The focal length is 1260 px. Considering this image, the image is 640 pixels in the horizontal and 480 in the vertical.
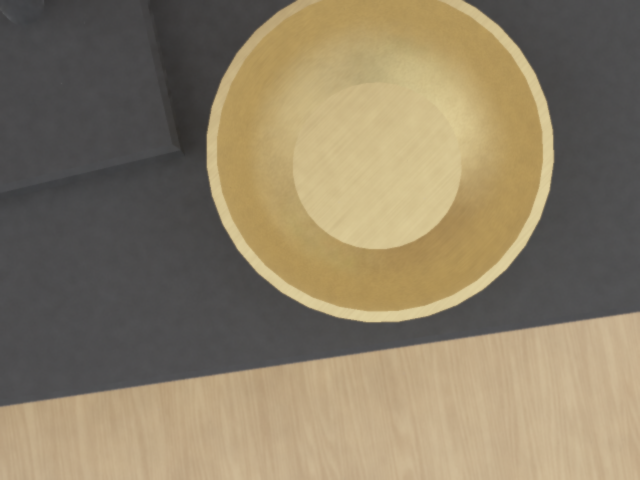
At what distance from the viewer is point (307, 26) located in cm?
38.3

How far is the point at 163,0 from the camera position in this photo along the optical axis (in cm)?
40.9

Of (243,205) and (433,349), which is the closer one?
(243,205)

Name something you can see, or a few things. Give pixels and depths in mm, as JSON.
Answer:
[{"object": "bowl", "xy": [380, 154], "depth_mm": 399}]

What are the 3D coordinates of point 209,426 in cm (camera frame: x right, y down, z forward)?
(-9.4, 15.9, 107.7)

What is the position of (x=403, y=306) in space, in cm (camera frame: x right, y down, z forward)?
(2.4, 1.9, 36.9)

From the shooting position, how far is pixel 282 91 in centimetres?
39.3

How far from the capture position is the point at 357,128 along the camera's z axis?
40.0 centimetres

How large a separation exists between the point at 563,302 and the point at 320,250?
0.078 meters

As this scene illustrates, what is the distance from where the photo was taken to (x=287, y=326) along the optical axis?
39.8cm

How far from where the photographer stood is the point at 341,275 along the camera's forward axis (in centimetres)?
38.6

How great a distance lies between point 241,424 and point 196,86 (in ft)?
2.303

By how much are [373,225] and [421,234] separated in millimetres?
15

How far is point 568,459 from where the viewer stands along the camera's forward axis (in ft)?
3.504

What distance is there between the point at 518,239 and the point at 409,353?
0.722 m

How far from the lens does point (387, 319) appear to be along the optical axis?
0.363 meters

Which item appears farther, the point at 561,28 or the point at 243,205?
the point at 561,28

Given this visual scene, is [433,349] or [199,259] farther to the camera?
[433,349]
